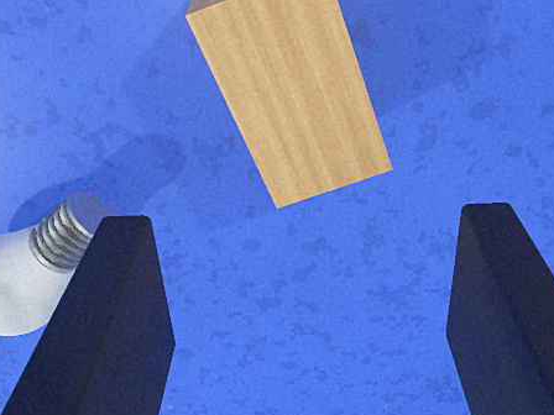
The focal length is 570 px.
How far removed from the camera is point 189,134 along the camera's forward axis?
16.2 cm

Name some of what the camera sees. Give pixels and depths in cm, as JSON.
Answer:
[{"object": "block", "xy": [289, 74], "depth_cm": 12.4}, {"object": "bulb", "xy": [27, 268], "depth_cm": 15.8}]

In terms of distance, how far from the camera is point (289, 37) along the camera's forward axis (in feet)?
0.39

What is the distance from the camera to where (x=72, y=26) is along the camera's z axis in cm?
14.5

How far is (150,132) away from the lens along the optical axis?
0.16 metres

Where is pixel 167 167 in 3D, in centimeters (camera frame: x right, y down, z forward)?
(-3.2, -1.2, 16.8)

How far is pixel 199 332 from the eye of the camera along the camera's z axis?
0.21 meters

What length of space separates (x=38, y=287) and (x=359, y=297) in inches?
4.00

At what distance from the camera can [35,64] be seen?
15.0 cm

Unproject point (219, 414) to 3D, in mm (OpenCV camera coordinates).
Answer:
(-23, 82, 232)

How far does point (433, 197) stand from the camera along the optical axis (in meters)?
0.18

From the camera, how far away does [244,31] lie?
118 millimetres
